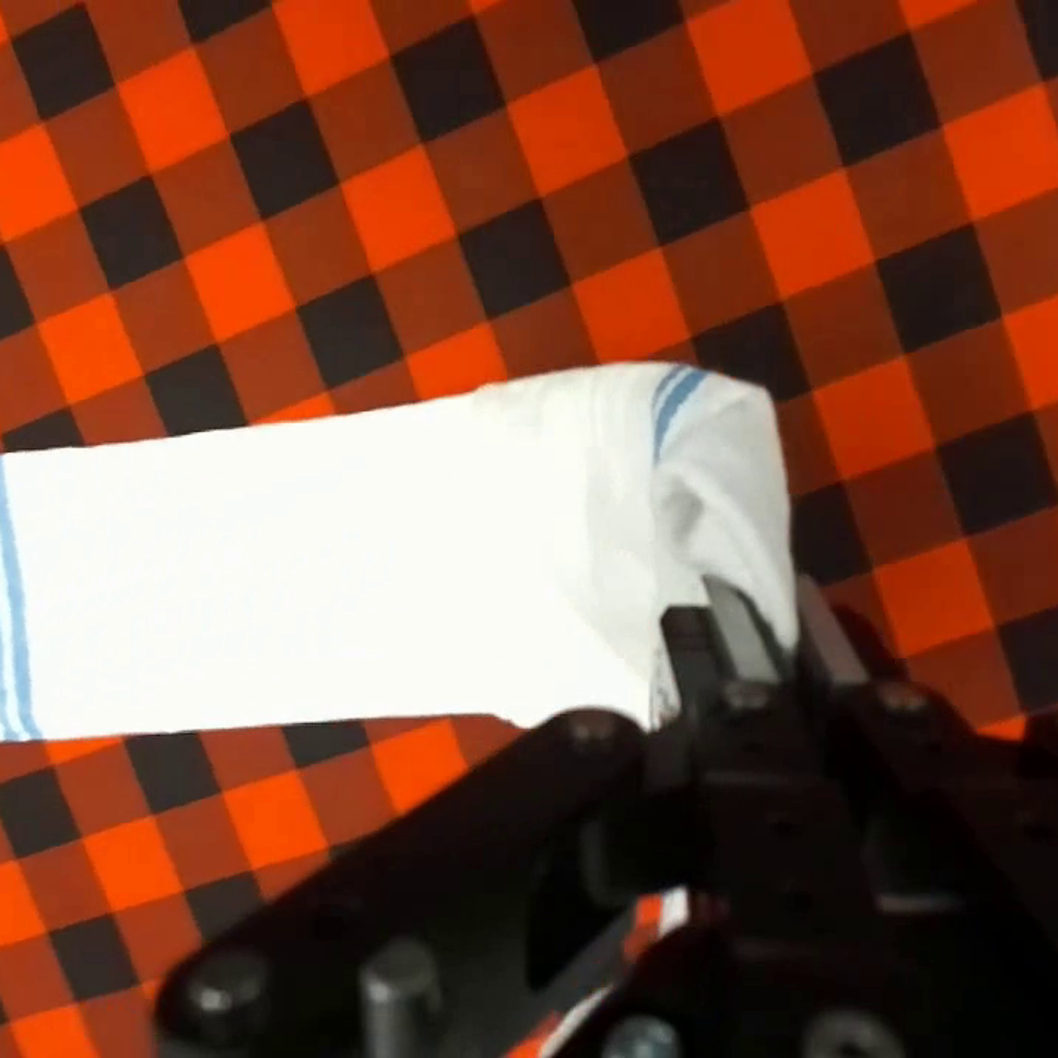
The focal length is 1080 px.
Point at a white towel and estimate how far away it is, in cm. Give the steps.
Position in the image: (419, 560)
Opposite edges: (296, 423), (338, 720)
Apparent span = √((338 − 296)² + (720 − 423)²) = 300 px
Real span ≈ 13.6 cm
Depth = focal length × real span / apparent span = 1080 × 13.6 / 300 = 49.0 cm
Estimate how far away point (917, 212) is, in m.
0.439
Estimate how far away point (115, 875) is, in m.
0.545
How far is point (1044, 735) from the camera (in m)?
0.121
